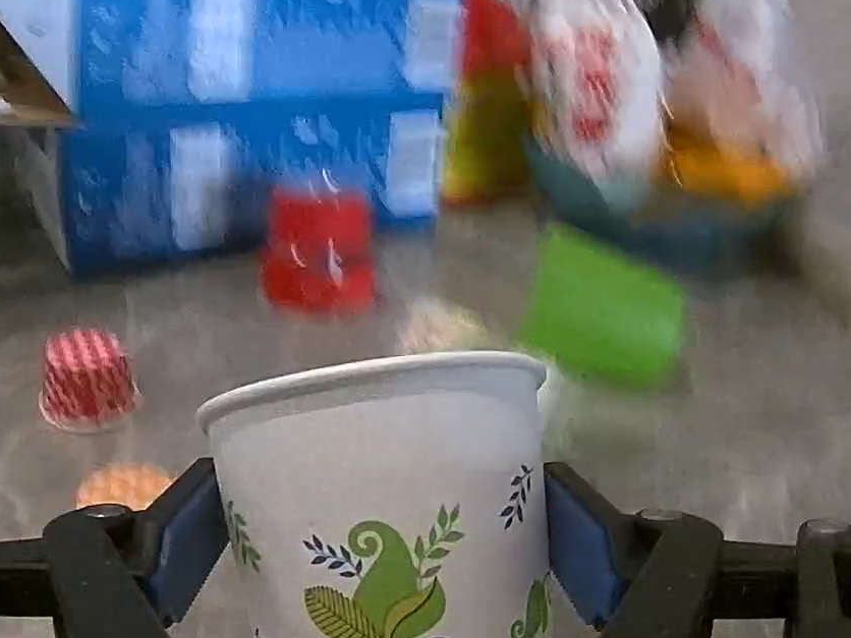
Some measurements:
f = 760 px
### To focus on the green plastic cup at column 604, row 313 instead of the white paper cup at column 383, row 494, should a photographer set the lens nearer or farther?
Farther.

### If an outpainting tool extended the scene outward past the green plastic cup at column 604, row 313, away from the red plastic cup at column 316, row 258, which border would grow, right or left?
Right.

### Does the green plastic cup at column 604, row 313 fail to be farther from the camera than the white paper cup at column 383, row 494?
No.

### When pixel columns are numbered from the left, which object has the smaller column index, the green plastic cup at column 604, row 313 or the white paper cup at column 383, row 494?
The white paper cup.

